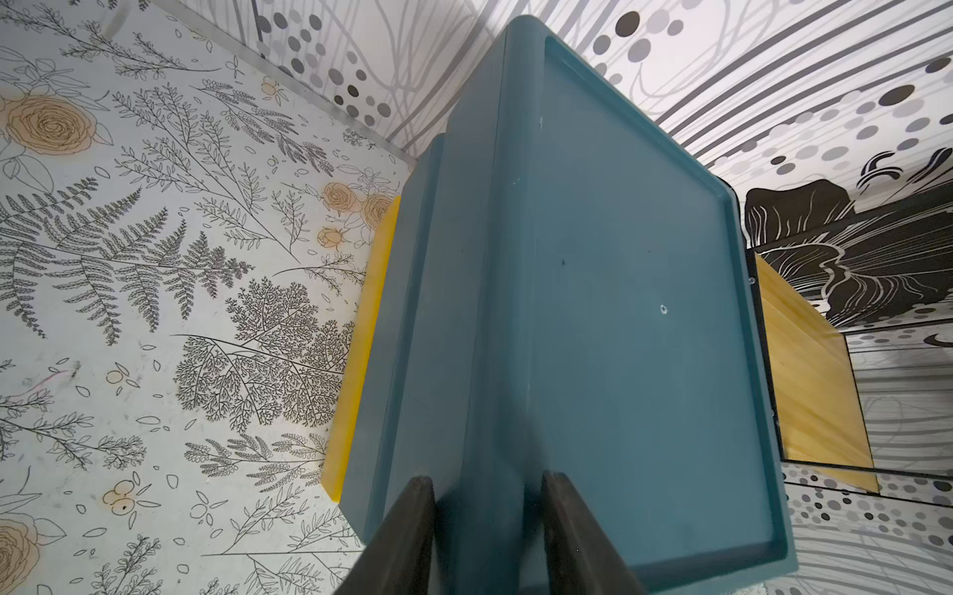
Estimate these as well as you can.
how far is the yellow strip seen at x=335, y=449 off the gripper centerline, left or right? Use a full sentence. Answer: Laterally, the yellow strip seen at x=335, y=449 lies away from the gripper tips by 0.105 m left.
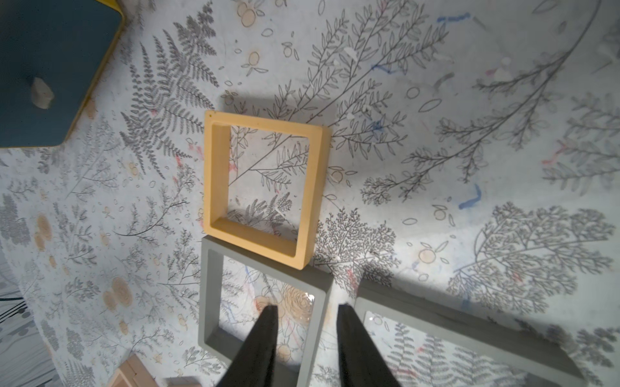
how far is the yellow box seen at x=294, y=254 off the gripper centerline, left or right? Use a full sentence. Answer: Laterally, the yellow box seen at x=294, y=254 lies away from the gripper tips by 0.010 m left.
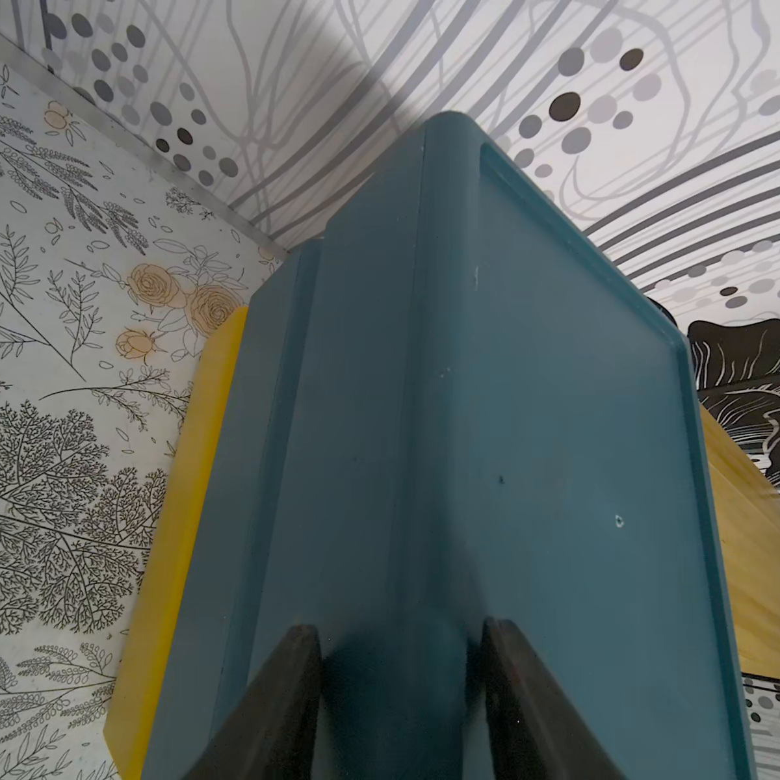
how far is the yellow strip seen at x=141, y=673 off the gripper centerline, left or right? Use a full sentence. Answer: Laterally, the yellow strip seen at x=141, y=673 lies away from the gripper tips by 0.110 m left.
